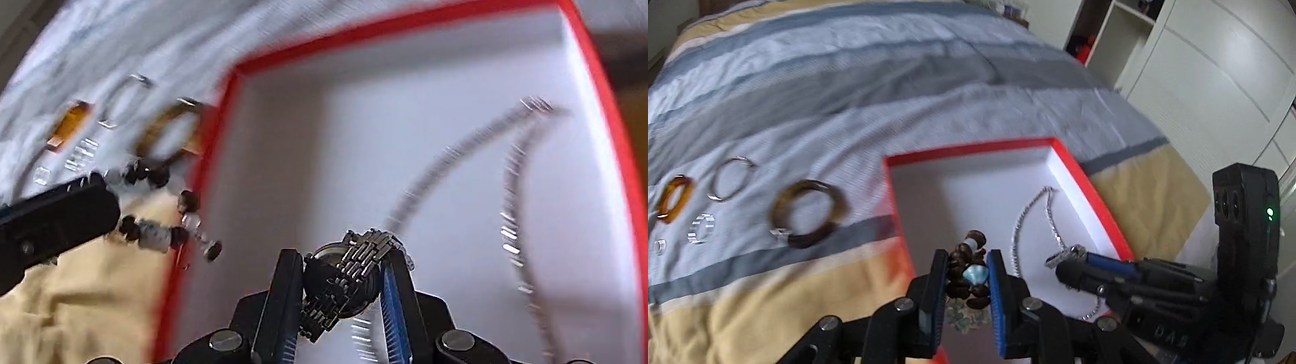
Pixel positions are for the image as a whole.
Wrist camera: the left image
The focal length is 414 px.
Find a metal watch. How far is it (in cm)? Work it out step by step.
Position in the image: (349, 276)
Edges: (324, 245), (363, 311)
Size in pixels = sqrt((363 - 324)^2 + (311 - 245)^2) = 77 px
Real size ≈ 2.2 cm
Depth = focal length * real size / size in pixels = 414 * 2.2 / 77 = 11.8 cm
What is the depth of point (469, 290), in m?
0.159
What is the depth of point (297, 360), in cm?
17.4
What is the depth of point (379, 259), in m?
0.115
